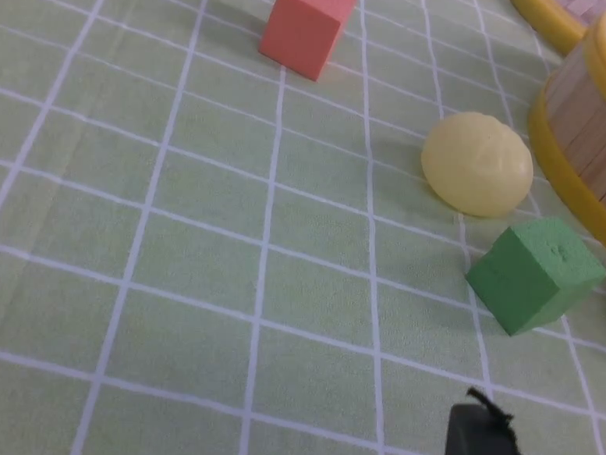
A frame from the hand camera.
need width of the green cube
Around 4.8 centimetres, I'd say.
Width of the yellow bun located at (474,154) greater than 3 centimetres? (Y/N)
Y
